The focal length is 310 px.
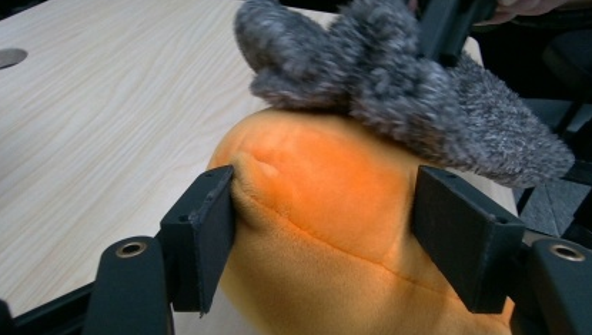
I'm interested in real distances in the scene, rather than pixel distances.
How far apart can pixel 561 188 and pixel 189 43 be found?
4.274ft

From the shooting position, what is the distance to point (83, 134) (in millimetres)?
260

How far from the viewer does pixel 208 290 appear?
7.2 centimetres

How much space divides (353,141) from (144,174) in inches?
7.54

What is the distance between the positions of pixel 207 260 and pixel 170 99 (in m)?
0.261

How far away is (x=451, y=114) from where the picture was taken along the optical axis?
99 mm

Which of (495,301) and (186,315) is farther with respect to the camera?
(186,315)

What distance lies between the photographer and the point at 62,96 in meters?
0.295

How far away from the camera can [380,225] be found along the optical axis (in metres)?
0.088

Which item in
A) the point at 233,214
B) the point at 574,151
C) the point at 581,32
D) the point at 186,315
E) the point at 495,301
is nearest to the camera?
the point at 495,301

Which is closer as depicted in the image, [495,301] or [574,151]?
[495,301]

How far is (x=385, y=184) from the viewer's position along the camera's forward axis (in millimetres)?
91

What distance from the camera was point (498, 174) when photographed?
11.8 cm

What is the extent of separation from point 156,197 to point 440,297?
19.4cm

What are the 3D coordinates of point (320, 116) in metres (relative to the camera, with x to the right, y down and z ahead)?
(0.008, -0.017, 0.105)

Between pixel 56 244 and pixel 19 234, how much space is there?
0.028 m

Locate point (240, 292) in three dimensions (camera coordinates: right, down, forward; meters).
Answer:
(-0.017, 0.039, 0.096)

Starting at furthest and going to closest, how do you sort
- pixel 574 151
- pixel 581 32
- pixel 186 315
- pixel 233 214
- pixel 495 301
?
pixel 574 151
pixel 581 32
pixel 186 315
pixel 233 214
pixel 495 301

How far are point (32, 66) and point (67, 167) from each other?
0.177 meters

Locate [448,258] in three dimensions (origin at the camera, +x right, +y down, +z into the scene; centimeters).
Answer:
(3.8, 2.3, 7.7)

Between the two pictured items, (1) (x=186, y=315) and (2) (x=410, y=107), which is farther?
(1) (x=186, y=315)

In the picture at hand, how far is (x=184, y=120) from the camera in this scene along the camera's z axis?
27.6 cm

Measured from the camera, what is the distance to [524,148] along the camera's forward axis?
0.119 m
